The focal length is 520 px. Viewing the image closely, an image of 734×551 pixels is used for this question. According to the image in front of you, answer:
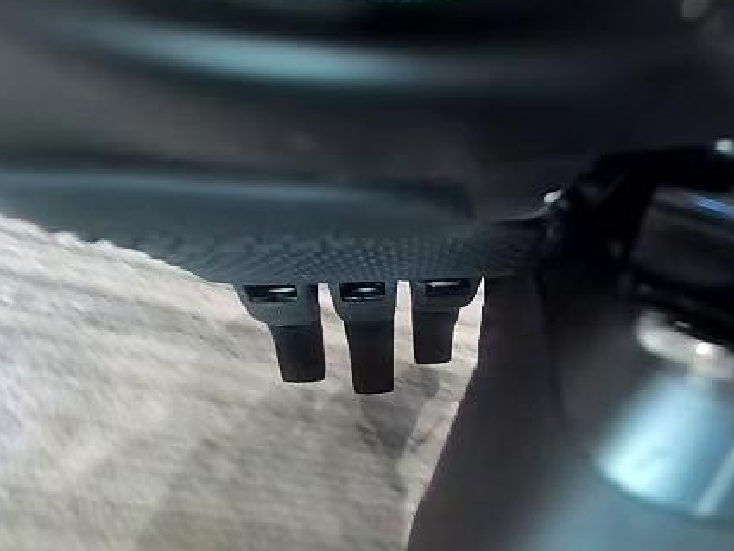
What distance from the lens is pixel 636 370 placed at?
2.24 inches

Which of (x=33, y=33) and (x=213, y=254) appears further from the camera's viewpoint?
(x=213, y=254)

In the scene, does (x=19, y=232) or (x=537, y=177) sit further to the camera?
(x=19, y=232)

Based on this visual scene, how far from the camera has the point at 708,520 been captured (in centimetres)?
5.4

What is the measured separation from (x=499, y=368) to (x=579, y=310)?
0.057 ft

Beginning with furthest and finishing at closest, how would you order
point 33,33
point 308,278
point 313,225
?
point 308,278 > point 313,225 > point 33,33

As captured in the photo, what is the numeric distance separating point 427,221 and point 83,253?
0.475 feet

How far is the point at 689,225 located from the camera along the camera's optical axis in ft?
0.190

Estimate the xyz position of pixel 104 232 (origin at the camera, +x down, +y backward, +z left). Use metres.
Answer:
(-0.005, -0.073, 0.033)

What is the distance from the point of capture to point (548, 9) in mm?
49

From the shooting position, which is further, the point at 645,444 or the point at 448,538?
the point at 448,538

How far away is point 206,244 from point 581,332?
53 millimetres

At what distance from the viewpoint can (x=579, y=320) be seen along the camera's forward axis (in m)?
0.064

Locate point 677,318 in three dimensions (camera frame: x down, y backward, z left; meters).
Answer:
(0.005, -0.059, -0.038)

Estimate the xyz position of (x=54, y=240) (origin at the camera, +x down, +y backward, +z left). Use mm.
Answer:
(-10, -180, 96)

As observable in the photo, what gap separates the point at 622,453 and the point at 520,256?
0.114 ft

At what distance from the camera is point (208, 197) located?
6.6 cm

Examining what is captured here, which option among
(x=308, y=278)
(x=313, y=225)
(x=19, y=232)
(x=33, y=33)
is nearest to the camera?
(x=33, y=33)

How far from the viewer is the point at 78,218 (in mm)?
70

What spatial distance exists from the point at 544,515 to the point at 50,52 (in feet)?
0.242

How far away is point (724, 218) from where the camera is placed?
5.7cm

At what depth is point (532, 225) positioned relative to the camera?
0.249ft
